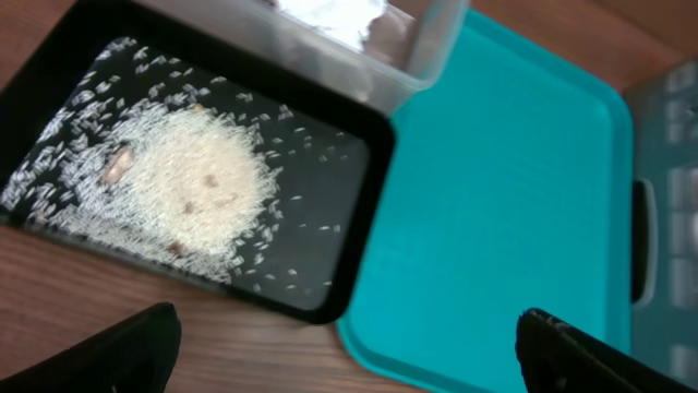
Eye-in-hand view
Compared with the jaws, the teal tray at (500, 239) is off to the right.
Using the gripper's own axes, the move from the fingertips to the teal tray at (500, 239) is 6.0 inches right, 4.9 inches down and 9.2 inches forward.
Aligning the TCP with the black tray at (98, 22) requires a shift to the left.
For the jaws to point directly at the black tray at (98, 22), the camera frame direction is up.
